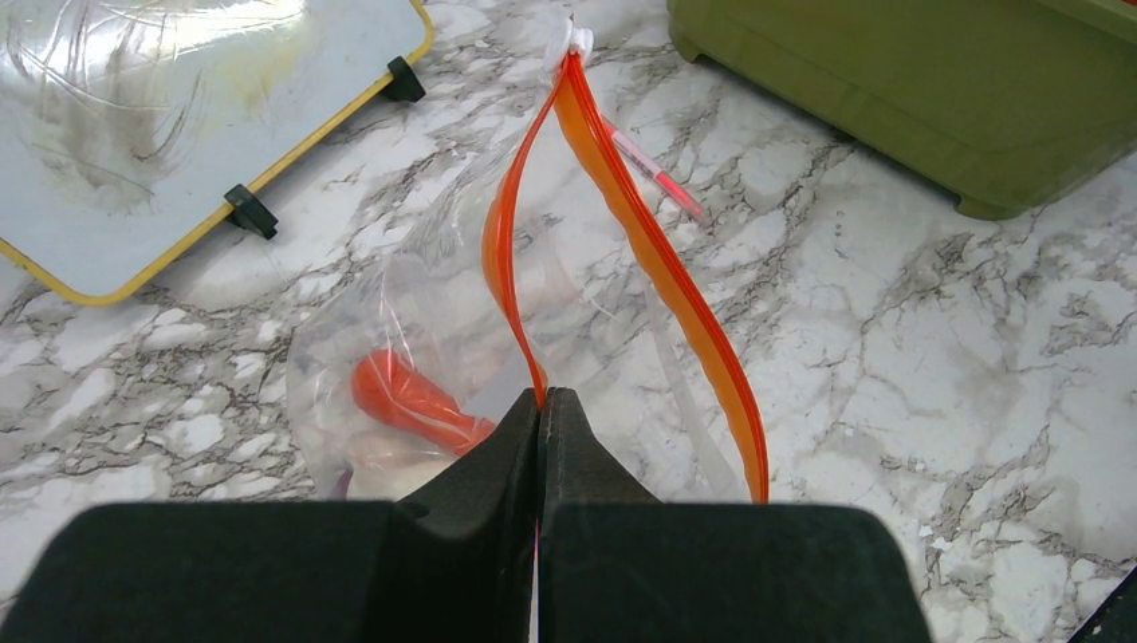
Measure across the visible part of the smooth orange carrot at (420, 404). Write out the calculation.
Physical span: about 3.1 cm
Edges: (402, 429), (435, 384)
Span in the image = sqrt((435 - 402)^2 + (429 - 384)^2) = 56 px
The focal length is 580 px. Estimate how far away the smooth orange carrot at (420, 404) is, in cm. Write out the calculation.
Depth = focal length * physical span / span in the image = 580 * 3.1 / 56 = 32.1 cm
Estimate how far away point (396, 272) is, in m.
0.371
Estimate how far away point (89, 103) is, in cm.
31.7
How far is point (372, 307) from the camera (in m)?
0.360
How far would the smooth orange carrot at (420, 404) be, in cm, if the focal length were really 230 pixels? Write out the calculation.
Depth = focal length * physical span / span in the image = 230 * 3.1 / 56 = 12.7 cm
